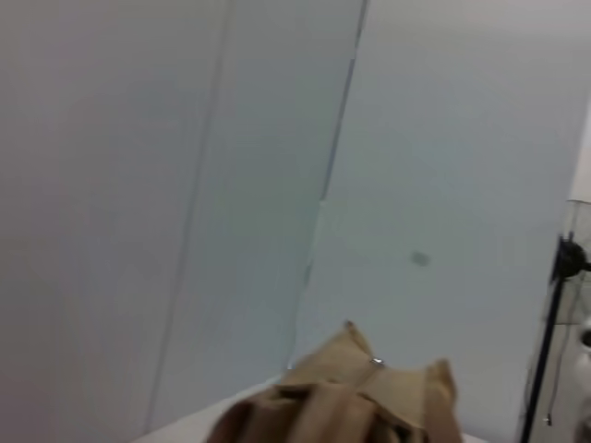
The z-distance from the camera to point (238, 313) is 834 mm.
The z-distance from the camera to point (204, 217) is 703 mm.
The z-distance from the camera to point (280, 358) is 1004 mm.
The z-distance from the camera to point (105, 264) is 565 mm.
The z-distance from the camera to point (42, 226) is 489 mm.
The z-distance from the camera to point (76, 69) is 487 mm.
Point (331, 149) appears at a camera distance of 1027 mm.
